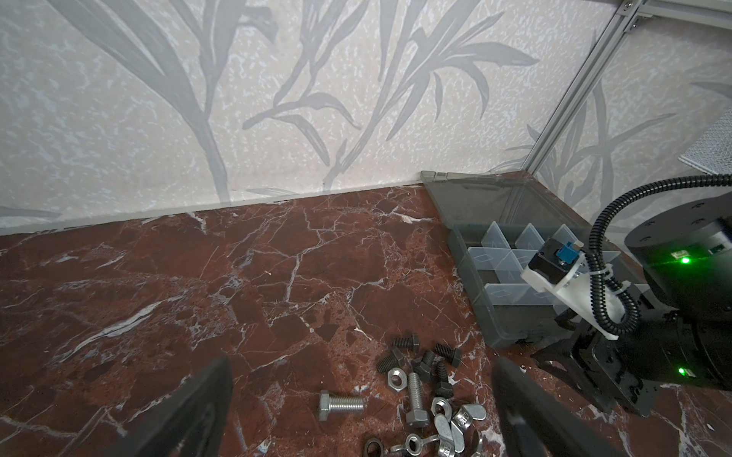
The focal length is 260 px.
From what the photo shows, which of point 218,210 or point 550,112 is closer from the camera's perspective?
point 218,210

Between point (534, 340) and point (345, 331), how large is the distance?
0.264 meters

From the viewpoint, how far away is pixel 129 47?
0.326 m

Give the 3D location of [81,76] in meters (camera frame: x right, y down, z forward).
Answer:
(-0.363, -0.181, 0.327)

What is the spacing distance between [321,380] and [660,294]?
0.321 meters

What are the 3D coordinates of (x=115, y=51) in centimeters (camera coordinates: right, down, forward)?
(-31.5, -20.9, 32.4)

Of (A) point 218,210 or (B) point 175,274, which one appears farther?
(A) point 218,210

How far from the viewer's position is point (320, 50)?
1.324 ft

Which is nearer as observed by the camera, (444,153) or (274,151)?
(274,151)

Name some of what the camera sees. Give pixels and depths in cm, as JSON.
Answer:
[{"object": "long silver hex-head bolt", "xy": [340, 404], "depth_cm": 28.7}, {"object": "small dark metal screws", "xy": [406, 342], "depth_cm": 34.9}]

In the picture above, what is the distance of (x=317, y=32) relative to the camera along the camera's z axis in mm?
387

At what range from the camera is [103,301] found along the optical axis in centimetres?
33.6

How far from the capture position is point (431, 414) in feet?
0.992

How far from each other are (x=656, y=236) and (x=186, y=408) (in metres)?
0.287

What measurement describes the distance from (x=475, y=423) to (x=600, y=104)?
708mm

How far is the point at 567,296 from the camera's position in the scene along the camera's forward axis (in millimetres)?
255

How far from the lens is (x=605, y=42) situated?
0.559m

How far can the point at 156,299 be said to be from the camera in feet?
1.137
